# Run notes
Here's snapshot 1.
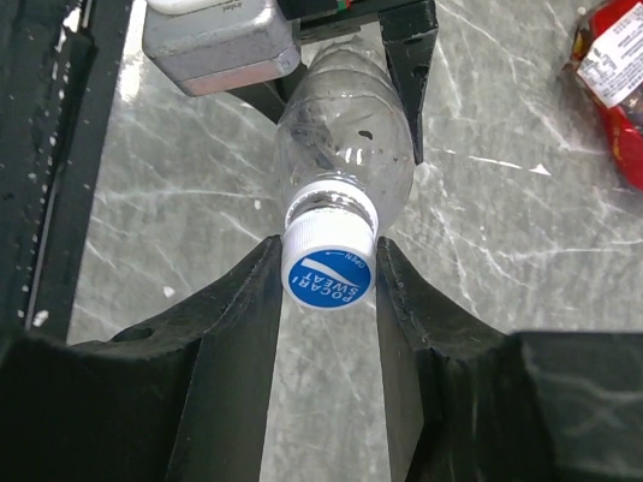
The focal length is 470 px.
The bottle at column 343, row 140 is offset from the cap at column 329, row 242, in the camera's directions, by 0.00m right, 0.03m up and 0.04m forward.
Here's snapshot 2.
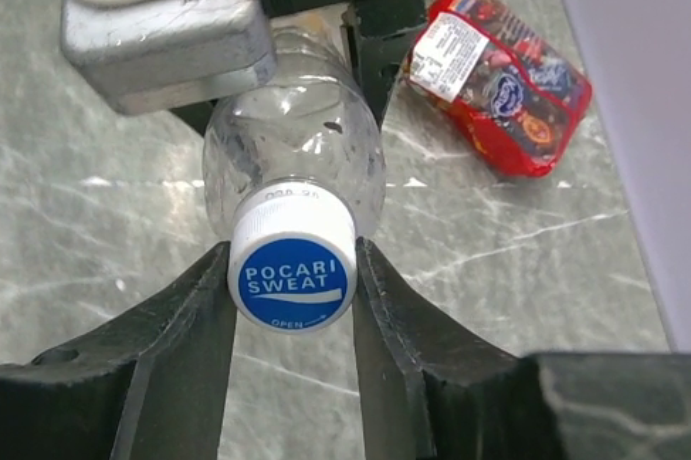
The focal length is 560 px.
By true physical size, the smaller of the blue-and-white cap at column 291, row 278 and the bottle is the blue-and-white cap.
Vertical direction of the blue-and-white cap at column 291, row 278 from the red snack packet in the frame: down
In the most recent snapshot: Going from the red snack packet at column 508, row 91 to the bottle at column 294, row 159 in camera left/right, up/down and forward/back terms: 0.21m left, 0.09m down and 0.43m back.
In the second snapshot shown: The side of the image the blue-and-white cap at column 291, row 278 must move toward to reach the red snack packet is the right.
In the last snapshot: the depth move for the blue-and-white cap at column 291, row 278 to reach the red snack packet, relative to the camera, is farther
